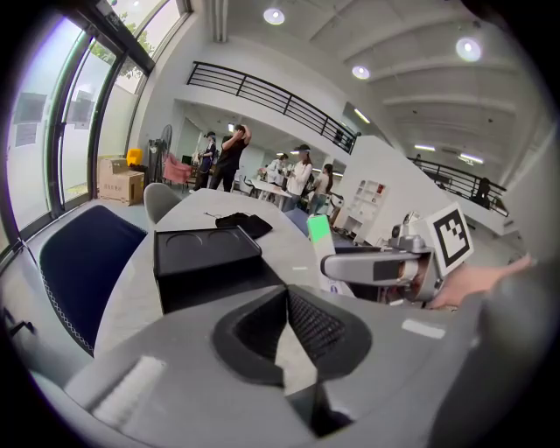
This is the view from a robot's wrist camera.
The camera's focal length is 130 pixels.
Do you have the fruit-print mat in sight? No
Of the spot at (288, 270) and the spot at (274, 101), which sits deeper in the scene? The spot at (274, 101)
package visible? Yes
